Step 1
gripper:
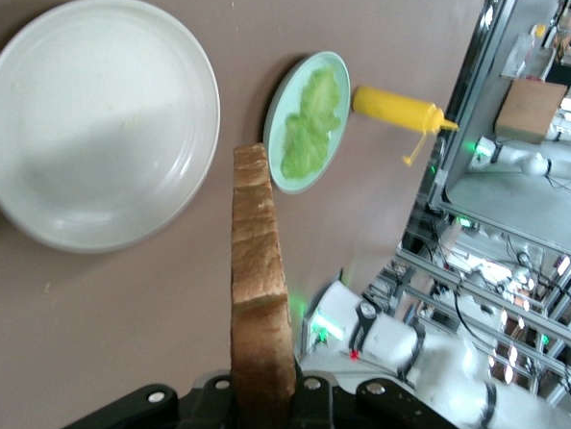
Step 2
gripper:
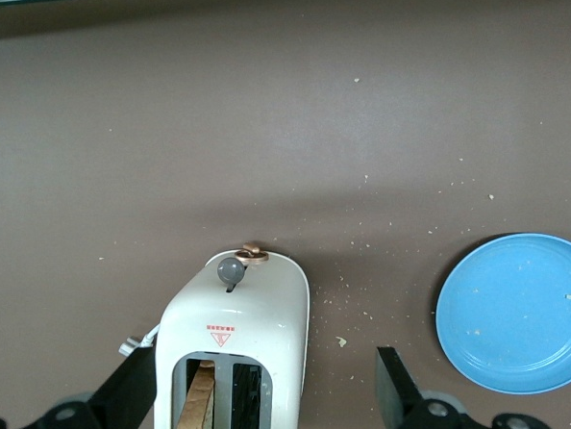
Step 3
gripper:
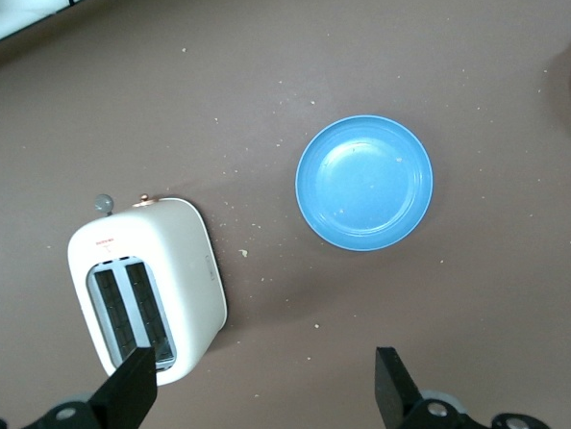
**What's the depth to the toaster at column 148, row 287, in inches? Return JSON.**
{"estimate_in": 19.2}

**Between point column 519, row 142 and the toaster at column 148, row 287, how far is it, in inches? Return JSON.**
{"estimate_in": 22.1}

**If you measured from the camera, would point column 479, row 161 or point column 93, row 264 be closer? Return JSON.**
{"estimate": "point column 93, row 264"}

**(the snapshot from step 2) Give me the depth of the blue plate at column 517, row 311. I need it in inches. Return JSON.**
{"estimate_in": 17.5}

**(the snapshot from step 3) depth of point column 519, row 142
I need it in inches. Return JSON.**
{"estimate_in": 21.2}

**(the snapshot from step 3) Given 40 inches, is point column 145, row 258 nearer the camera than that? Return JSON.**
{"estimate": true}

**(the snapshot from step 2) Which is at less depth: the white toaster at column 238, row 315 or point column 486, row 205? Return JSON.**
{"estimate": "white toaster at column 238, row 315"}

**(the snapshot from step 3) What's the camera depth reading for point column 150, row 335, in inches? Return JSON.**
{"estimate_in": 18.4}

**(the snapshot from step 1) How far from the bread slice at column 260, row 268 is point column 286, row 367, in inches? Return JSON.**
{"estimate_in": 1.3}

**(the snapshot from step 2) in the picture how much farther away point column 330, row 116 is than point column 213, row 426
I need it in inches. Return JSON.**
{"estimate_in": 4.1}

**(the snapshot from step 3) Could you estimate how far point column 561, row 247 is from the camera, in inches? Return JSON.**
{"estimate_in": 21.8}

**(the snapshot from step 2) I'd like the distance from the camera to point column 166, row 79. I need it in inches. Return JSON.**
{"estimate_in": 17.7}

